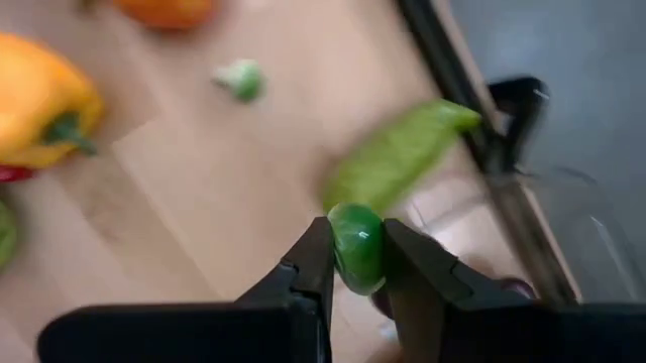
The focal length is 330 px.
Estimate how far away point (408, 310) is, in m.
0.080
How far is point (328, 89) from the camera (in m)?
0.260
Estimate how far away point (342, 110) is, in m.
0.263
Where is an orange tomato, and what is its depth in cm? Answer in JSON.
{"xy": [183, 15], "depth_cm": 20.4}
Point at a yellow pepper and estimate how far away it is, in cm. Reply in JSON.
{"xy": [50, 99], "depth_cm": 18.4}
